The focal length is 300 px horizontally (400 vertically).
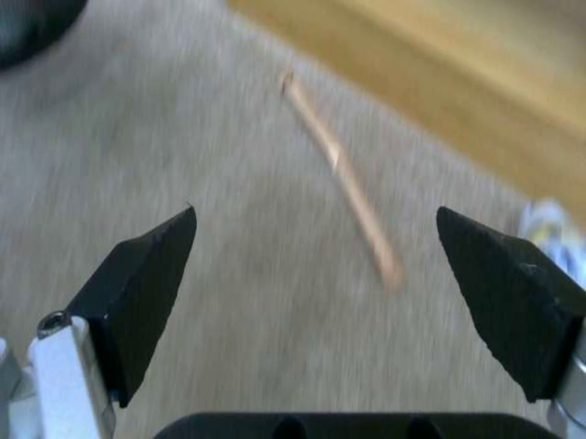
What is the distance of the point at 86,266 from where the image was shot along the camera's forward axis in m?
0.370

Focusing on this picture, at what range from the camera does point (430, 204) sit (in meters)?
0.444

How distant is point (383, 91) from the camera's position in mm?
480

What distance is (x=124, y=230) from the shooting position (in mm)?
395

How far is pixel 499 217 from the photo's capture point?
0.455m

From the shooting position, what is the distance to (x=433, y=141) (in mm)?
471

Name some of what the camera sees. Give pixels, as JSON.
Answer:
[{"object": "stick", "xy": [342, 177]}]

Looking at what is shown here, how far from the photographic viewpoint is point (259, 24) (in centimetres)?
51.9
